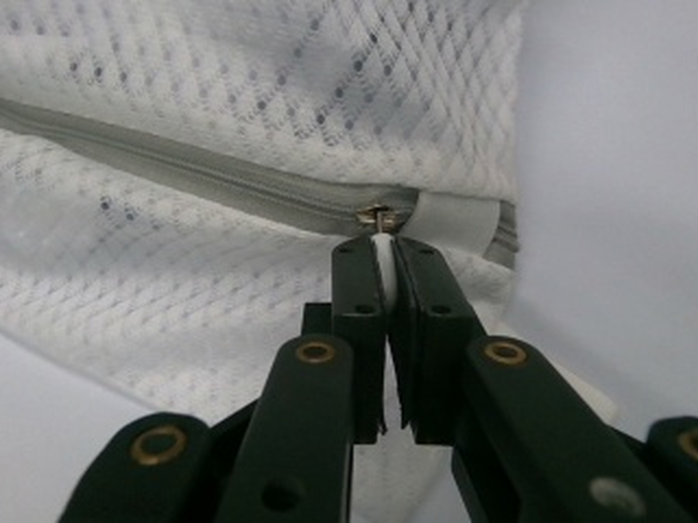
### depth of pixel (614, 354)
Approx. 5.2 in.

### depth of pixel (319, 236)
Approx. 4.9 in.

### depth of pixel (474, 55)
Approx. 4.2 in.

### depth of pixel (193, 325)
Approx. 5.2 in.

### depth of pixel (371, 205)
Approx. 4.7 in.

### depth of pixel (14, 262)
Approx. 5.9 in.

